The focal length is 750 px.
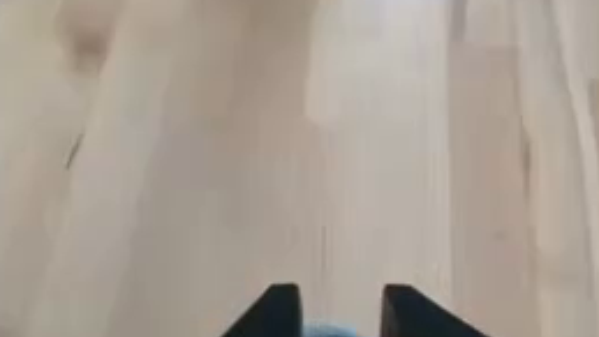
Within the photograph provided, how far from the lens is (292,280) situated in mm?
430

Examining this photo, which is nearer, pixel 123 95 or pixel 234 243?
pixel 234 243

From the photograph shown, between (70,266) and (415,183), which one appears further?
(415,183)

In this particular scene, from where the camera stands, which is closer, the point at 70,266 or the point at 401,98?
the point at 70,266

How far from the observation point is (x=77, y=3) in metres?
0.55

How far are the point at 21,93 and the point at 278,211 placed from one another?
0.653 ft

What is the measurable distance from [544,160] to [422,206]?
0.09m

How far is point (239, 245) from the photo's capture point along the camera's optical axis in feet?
1.45

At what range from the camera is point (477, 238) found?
1.474 feet

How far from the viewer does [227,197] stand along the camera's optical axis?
0.46m

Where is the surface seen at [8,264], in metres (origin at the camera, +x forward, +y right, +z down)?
(0.429, -0.172, 0.057)

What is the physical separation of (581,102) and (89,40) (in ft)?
1.13

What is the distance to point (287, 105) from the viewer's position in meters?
0.50

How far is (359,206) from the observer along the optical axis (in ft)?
1.51

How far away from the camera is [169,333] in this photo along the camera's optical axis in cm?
40.9

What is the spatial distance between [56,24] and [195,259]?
0.22 meters

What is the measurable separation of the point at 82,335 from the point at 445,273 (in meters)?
0.21

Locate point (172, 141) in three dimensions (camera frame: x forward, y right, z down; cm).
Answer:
(48.3, -8.3, -1.7)

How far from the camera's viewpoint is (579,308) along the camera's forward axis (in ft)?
1.40

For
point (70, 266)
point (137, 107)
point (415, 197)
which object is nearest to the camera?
point (70, 266)

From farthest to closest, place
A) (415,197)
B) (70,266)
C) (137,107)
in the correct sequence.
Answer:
(137,107), (415,197), (70,266)

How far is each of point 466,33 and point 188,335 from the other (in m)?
0.29

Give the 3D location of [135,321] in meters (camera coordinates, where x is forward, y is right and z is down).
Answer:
(0.412, -0.093, 0.086)
